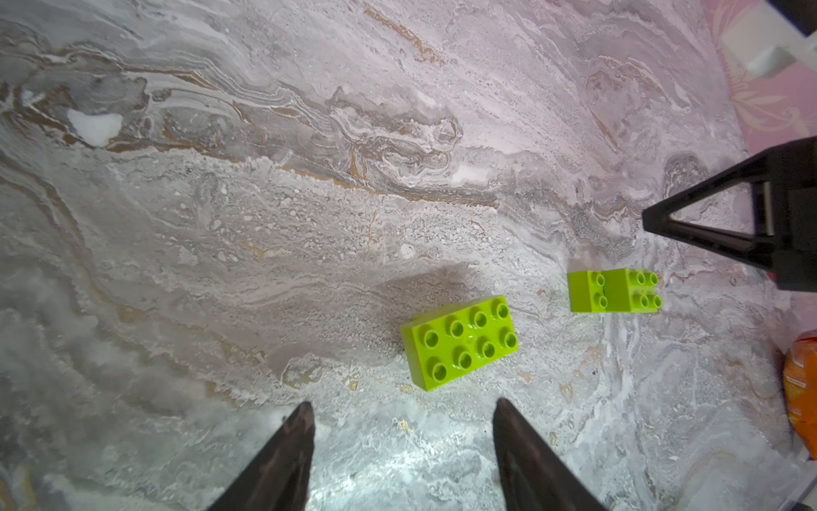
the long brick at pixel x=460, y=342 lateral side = Right
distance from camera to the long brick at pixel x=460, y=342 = 15.8 centimetres
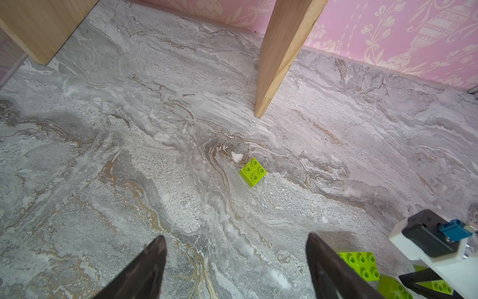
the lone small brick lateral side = Right
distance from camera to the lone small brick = 26.9 centimetres
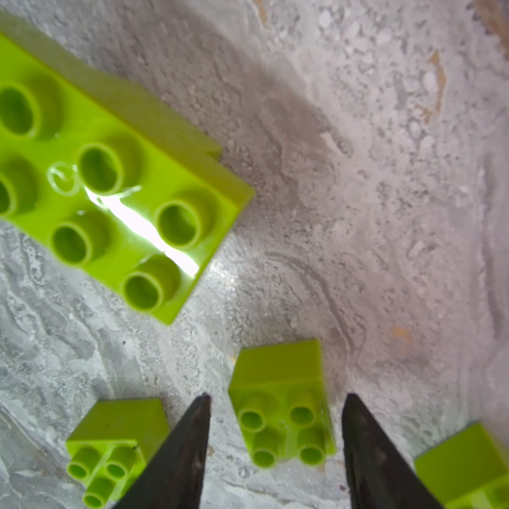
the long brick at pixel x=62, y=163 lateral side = Left
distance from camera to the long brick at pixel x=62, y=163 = 5.5 centimetres
